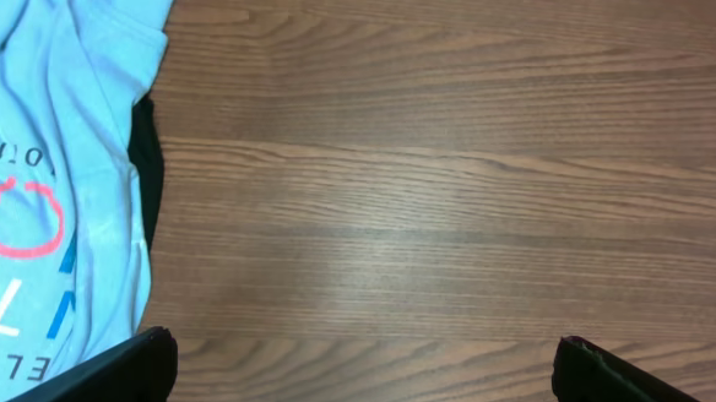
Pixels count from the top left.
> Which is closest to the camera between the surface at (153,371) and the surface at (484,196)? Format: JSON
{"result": "surface at (153,371)"}
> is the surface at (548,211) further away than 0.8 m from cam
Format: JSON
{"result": false}
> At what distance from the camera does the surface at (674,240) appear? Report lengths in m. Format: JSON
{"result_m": 0.354}
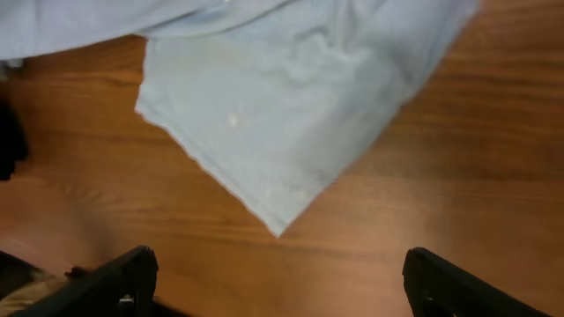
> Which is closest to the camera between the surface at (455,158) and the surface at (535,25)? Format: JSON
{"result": "surface at (535,25)"}
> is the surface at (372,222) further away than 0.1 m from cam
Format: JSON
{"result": true}
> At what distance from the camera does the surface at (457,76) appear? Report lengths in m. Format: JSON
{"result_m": 0.172}
